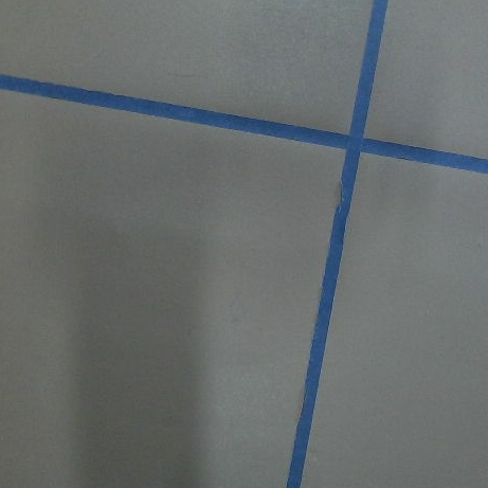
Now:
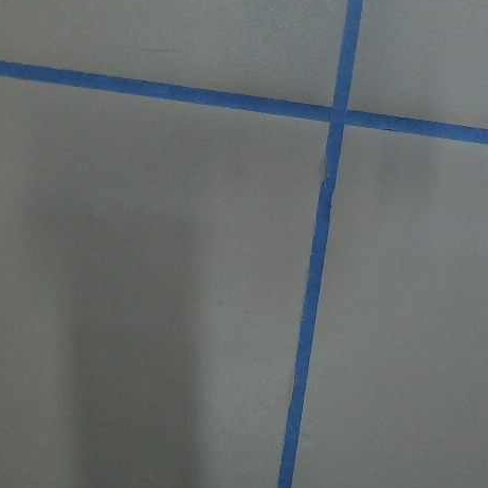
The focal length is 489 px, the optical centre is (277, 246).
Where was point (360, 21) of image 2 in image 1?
[378, 55]
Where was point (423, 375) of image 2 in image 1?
[429, 395]
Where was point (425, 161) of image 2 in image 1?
[436, 189]
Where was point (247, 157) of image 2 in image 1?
[266, 180]
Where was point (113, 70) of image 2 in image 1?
[141, 93]
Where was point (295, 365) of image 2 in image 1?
[305, 382]
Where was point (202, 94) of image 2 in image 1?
[225, 119]
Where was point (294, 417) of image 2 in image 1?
[303, 432]
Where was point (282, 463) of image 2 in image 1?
[289, 476]
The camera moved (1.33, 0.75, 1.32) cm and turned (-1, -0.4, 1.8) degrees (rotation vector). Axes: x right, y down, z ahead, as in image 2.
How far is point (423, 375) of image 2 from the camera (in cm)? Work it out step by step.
In image 1: (429, 395)
Lens distortion: small
Corrected for the turn = (429, 395) rotated by (1, 0.4, -1.8) degrees = (436, 381)
Shift in x = 436 - 423 = 13 px
Pixels from centre = 436 - 277 = 159 px
Depth = (focal length * move right - pixels from centre * move ahead) / shift = (489 * 1.33 - 159 * 1.32) / 13 = (650.37 - 209.88) / 13 = 440.49 / 13 = 33.9 cm
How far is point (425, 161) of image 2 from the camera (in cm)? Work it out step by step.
In image 1: (436, 189)
Lens distortion: small
Corrected for the turn = (436, 189) rotated by (1, 0.4, -1.8) degrees = (438, 175)
Shift in y = 175 - 161 = 14 px
Pixels from centre = 175 - 246 = -71 px
Depth = (focal length * move down - pixels from centre * move ahead) / shift = (489 * 0.75 - (-71) * 1.32) / 14 = (366.75 - (-93.72)) / 14 = 460.47 / 14 = 32.9 cm
